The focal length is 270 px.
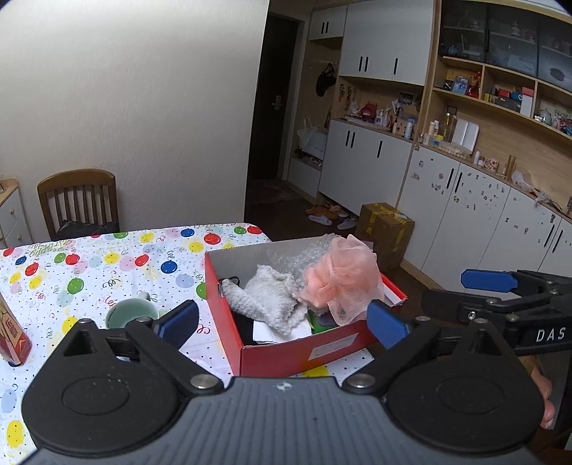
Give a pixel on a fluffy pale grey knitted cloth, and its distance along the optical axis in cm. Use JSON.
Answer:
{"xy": [266, 300], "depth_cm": 38.6}

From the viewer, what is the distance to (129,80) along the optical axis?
3.011ft

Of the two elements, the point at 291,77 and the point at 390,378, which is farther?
the point at 291,77

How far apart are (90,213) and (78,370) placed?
1.39 m

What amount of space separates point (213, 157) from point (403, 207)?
4.805ft

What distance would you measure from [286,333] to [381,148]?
2.08 metres

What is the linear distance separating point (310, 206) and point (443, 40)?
2168 mm

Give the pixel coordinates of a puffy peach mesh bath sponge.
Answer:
(343,283)

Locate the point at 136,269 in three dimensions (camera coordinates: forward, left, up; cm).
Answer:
(52.8, 32.4, -6.9)

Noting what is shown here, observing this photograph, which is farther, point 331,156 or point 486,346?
point 331,156

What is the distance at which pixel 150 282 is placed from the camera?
0.51m

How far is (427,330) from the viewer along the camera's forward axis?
0.272ft

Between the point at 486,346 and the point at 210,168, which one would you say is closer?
the point at 486,346

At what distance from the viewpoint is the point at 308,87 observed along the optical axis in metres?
2.83

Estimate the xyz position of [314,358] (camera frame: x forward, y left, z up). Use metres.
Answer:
(0.363, -0.046, -0.175)

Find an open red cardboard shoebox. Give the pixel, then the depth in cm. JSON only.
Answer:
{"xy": [304, 352], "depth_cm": 33.8}

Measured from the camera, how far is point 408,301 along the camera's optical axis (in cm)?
168.5

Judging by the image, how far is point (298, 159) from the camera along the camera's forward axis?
3.10m

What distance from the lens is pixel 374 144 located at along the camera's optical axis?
209.8 cm

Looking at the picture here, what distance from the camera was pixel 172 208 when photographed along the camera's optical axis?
1.36 m
